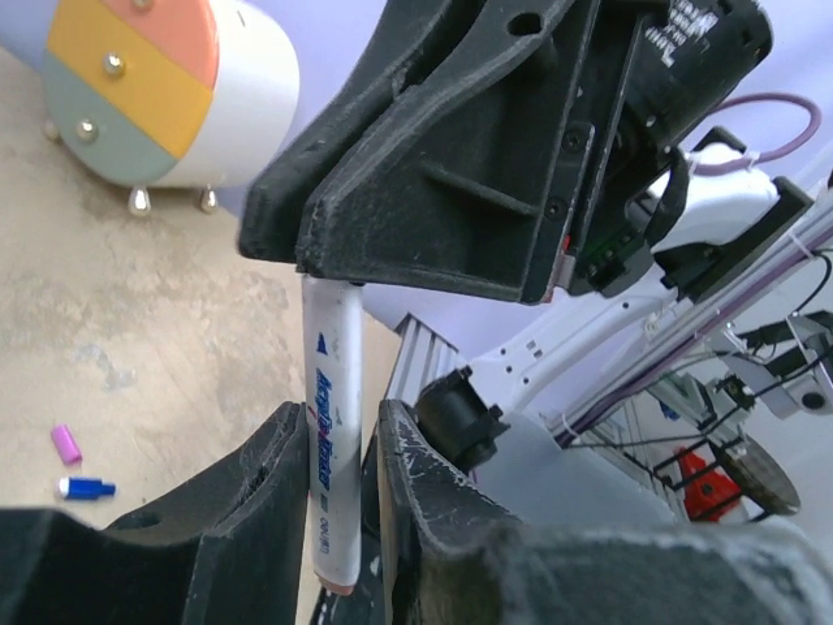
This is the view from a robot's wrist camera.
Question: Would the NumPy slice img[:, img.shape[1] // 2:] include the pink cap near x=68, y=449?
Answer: No.

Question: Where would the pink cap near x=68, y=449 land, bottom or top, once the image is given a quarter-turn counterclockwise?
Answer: Bottom.

